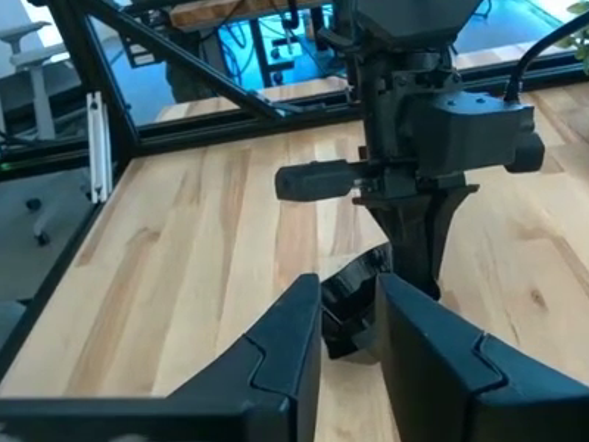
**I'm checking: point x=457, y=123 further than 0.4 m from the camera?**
Nope.

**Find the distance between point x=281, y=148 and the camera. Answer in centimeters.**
65.4 cm.

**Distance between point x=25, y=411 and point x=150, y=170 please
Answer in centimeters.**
67.2 cm.

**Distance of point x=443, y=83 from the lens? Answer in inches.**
11.5 in.

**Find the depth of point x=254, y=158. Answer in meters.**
0.646 m.

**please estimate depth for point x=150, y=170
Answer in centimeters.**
67.7 cm.

